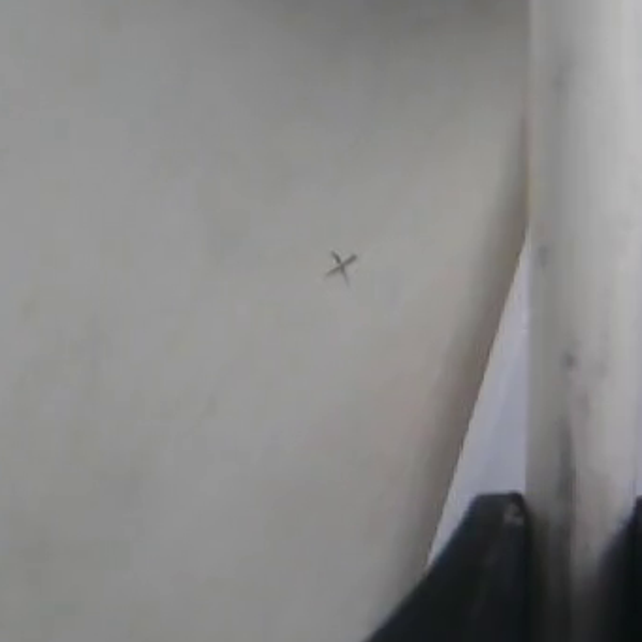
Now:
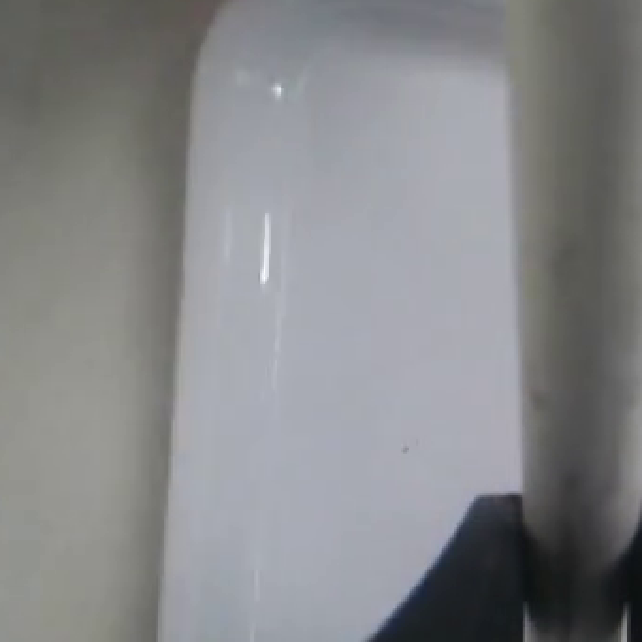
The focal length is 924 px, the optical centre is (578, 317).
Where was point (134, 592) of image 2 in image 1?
[476, 328]
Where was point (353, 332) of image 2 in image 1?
out of view
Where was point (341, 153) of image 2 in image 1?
out of view
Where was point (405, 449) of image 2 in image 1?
out of view
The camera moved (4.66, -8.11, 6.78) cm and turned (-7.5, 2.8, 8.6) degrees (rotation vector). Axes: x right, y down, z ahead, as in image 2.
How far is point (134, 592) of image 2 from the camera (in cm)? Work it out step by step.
Same point in image 1: (476, 328)
Lens distortion: small
Corrected for the turn = (476, 328) rotated by (7.5, -2.8, -8.6) degrees = (423, 225)
Disparity in y = 225 - 592 = -367 px
Pixels from centre = 225 - 317 = -92 px
Depth = (focal length × move down - pixels from centre × move ahead) / disparity = (924 × (-8.11) - (-92) × 6.78) / (-367) = (-7493.64 - (-623.76)) / (-367) = -6869.88 / (-367) = 18.7 cm
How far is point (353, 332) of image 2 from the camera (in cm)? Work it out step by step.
Same point in image 1: out of view, so can't triangulate
Depth by eye ≈ 18.3 cm
